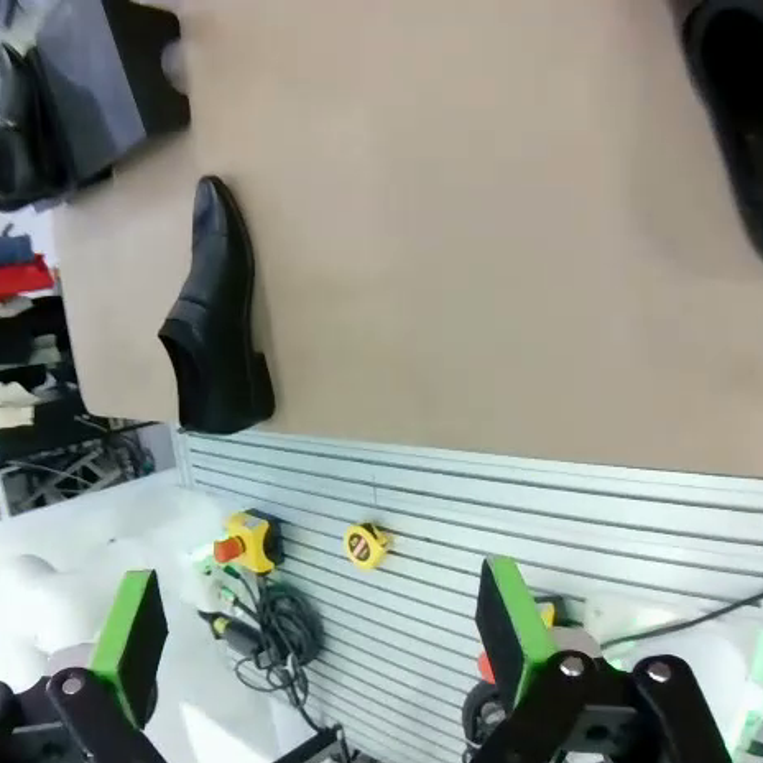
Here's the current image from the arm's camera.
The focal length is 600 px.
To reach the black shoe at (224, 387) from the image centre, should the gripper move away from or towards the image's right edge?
Away from.

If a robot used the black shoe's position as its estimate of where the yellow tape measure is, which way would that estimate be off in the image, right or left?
Left.

